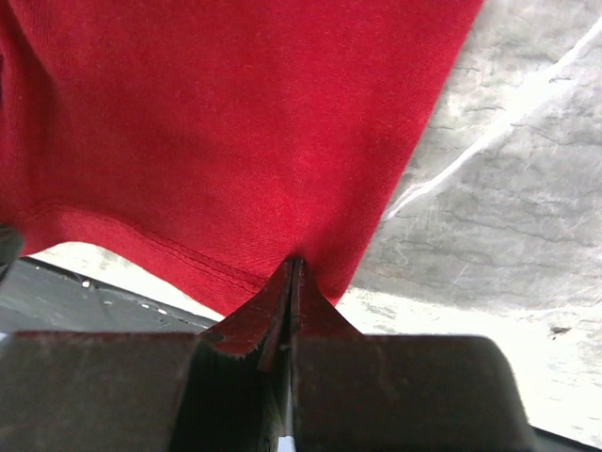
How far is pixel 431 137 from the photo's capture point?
9.8cm

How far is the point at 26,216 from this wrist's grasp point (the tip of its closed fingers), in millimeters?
116

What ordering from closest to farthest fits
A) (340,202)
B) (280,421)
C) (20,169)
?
(280,421) → (340,202) → (20,169)

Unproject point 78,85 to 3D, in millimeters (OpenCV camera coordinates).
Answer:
(-73, -44, 116)

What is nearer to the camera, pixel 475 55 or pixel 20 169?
pixel 475 55

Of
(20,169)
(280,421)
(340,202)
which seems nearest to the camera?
(280,421)

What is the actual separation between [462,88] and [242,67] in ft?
0.18

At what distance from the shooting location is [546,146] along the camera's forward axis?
9.1 centimetres

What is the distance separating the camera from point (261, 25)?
89 mm

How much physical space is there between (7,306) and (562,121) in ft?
1.13

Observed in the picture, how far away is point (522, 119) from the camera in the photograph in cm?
8.8

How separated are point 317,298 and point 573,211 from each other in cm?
7.4

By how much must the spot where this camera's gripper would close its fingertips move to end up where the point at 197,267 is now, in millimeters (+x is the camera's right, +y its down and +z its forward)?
(-43, 0, 10)

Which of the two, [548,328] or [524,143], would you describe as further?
[548,328]

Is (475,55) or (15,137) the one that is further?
(15,137)

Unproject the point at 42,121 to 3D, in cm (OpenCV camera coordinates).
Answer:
(-9.4, -3.6, 12.9)

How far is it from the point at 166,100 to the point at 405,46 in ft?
0.23

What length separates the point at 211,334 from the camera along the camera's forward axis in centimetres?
7.7

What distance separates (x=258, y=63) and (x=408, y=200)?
5.8cm

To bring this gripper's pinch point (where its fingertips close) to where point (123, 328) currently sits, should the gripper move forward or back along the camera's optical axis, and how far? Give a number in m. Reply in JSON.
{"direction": "forward", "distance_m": 0.092}

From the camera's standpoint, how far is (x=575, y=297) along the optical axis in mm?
120

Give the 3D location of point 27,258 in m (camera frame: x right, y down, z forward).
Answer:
(-0.170, 0.021, 0.222)

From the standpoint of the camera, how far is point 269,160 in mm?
114

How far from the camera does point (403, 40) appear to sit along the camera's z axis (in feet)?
0.27

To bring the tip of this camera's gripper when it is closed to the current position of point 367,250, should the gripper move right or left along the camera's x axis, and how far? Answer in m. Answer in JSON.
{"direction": "right", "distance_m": 0.026}

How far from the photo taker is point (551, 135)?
8.9cm
